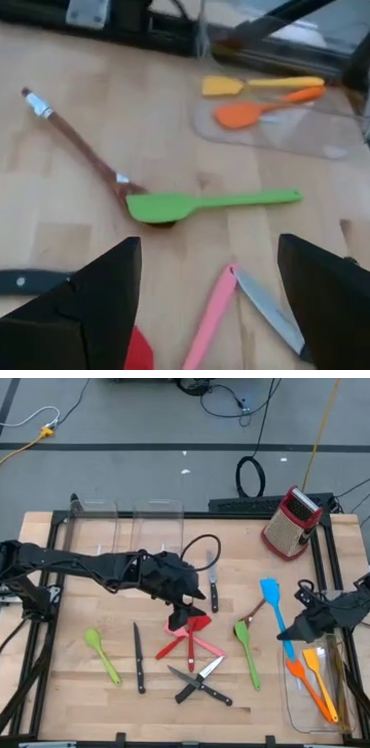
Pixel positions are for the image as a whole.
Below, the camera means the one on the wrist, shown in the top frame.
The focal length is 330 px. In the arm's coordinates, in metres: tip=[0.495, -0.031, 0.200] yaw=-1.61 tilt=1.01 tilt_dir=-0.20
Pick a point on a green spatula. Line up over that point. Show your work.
Green spatula: pixel (204, 202)
Where the gripper would land: (132, 356)
Offset right in the image ≈ 0.059 m
Offset up in the image ≈ 0.143 m
Image right, in the arm's axes = (cos(yaw), sin(yaw)) = (cos(-1.61), sin(-1.61)) = (-0.039, -0.999)
Image up, in the arm's axes = (-sin(yaw), cos(yaw)) = (0.999, -0.039)
Move = offset right × image right + offset up × image up = 0.059 × (-0.039, -0.999) + 0.143 × (0.999, -0.039) = (0.141, -0.065) m
Goal = tip + move = (0.495, -0.031) + (0.141, -0.065) = (0.636, -0.096) m
Length of the move = √(0.141² + (-0.065)²) = 0.155 m
Lined up before the move (within 0.02 m)? 0.155 ≥ 0.02, so no
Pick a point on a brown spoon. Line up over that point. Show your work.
Brown spoon: pixel (86, 148)
Where the gripper would land: (132, 356)
Offset right in the image ≈ -0.066 m
Offset up in the image ≈ 0.189 m
Image right, in the arm's axes = (cos(yaw), sin(yaw)) = (cos(-1.61), sin(-1.61)) = (-0.039, -0.999)
Image up, in the arm's axes = (-sin(yaw), cos(yaw)) = (0.999, -0.039)
Move = offset right × image right + offset up × image up = -0.066 × (-0.039, -0.999) + 0.189 × (0.999, -0.039) = (0.191, 0.059) m
Goal = tip + move = (0.495, -0.031) + (0.191, 0.059) = (0.686, 0.028) m
Length of the move = √(0.191² + 0.059²) = 0.200 m
Lined up before the move (within 0.02 m)? 0.200 ≥ 0.02, so no
